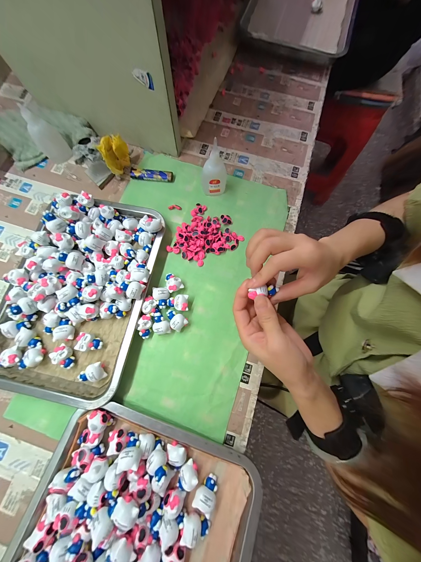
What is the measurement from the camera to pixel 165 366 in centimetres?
28.1

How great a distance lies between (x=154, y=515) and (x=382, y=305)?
1.189ft

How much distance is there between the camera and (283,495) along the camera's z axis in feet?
2.85

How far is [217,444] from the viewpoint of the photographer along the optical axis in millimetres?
245

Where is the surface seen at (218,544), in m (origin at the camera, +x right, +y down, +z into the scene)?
(0.009, 0.321, 0.229)

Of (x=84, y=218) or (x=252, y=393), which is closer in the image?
(x=252, y=393)

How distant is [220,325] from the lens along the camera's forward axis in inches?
11.71

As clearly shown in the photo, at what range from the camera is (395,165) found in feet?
3.99

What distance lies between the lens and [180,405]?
0.27 metres

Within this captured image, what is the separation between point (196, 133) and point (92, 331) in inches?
16.85

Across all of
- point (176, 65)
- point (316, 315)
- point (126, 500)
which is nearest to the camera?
point (126, 500)

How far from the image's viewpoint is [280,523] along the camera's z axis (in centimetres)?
84.1

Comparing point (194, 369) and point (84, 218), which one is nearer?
point (194, 369)

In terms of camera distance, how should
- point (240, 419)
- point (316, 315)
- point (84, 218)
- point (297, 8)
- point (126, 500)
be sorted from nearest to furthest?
point (126, 500) < point (240, 419) < point (84, 218) < point (316, 315) < point (297, 8)

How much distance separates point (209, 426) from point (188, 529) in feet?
0.33

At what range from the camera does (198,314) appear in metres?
0.30

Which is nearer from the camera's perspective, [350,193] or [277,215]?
[277,215]

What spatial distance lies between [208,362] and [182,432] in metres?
0.09

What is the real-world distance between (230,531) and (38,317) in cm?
39.3

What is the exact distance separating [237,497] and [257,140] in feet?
1.97

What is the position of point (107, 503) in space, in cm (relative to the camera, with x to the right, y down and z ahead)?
(-11.7, 25.2, 21.4)

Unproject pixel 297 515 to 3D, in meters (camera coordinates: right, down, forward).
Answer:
(0.392, 1.058, 0.849)

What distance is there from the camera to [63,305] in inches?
10.89
